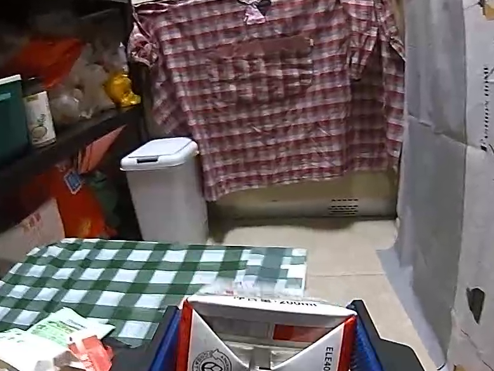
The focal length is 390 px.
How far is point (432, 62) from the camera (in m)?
0.686
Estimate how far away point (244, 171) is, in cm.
122.4
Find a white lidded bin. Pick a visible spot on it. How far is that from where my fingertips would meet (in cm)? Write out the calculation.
Where the fingertips would meet: pixel (267, 327), depth ≈ 12.9 cm
White lidded bin: pixel (169, 190), depth ≈ 105.2 cm
Ahead = object depth - fingertip depth = 105.2 - 12.9 = 92.3 cm
Right of the fingertips ≈ -26.0 cm
Down from the fingertips ≈ -11.7 cm
Distance = √(ahead² + right² + down²) = √(92.3² + (-26.0)² + (-11.7)²) = 96.6 cm
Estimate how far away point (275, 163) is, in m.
1.210
